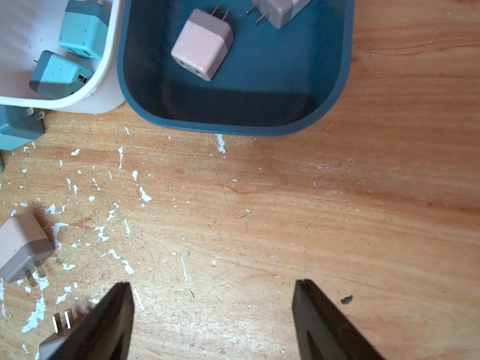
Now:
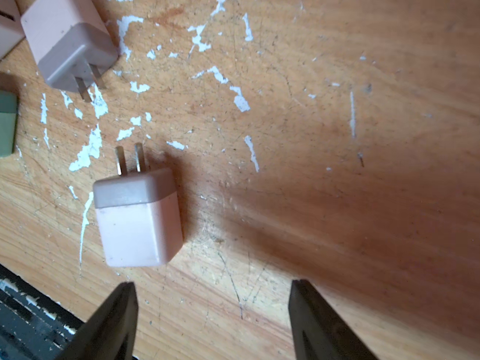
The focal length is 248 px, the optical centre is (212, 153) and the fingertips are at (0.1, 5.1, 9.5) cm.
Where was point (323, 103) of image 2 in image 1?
[169, 264]
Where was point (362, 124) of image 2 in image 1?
[189, 273]
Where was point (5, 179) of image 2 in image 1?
out of view
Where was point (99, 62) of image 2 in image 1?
[40, 258]
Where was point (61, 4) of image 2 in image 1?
[14, 232]
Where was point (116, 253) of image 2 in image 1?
out of view
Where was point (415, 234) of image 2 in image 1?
[224, 331]
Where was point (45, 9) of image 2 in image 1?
[3, 235]
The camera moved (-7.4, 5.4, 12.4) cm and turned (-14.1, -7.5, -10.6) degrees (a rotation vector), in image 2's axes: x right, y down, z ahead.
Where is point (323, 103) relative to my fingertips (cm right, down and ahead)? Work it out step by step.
In image 1: (169, 264)
Lens distortion: small
With the camera's turn undone = (169, 264) rotated by (14.1, 7.5, 10.6) degrees = (191, 190)
Shift in x = 191 − 323 = -132 px
Pixels from centre = 191 − 212 = -21 px
Depth = (focal length × move right − pixels from centre × move ahead) ÷ shift = (248 × (-7.4) − (-21) × 12.4) ÷ (-132) = (-1835.2 − (-260.4)) ÷ (-132) = -1574.8 ÷ (-132) = 11.9 cm
Right of the camera = (x − centre x) × depth ÷ focal length = (323 − 212) × 11.9 ÷ 248 = 5.3 cm
Down from the camera = (y − centre y) × depth ÷ focal length = (103 − 153) × 11.9 ÷ 248 = -2.4 cm
From the fingertips = (right, down, depth) − fingertips = (5.3, -2.4, 11.9) − (0.1, 5.1, 9.5) = (5.2, -7.5, 2.4) cm
Between the fingers? no
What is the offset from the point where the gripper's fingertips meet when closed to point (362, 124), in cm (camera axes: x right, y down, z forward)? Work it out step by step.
In image 1: (189, 273)
Lens distortion: small
With the camera's turn undone = (189, 273) rotated by (14.1, 7.5, 10.6) degrees = (208, 201)
Shift in x = 208 − 362 = -154 px
Pixels from centre = 208 − 212 = -4 px
Depth = (focal length × move right − pixels from centre × move ahead) ÷ shift = (248 × (-7.4) − (-4) × 12.4) ÷ (-154) = (-1835.2 − (-49.6)) ÷ (-154) = -1785.6 ÷ (-154) = 11.6 cm
Right of the camera = (x − centre x) × depth ÷ focal length = (362 − 212) × 11.6 ÷ 248 = 7.0 cm
Down from the camera = (y − centre y) × depth ÷ focal length = (124 − 153) × 11.6 ÷ 248 = -1.4 cm
From the fingertips = (right, down, depth) − fingertips = (7.0, -1.4, 11.6) − (0.1, 5.1, 9.5) = (6.9, -6.5, 2.1) cm
Between the fingers? no
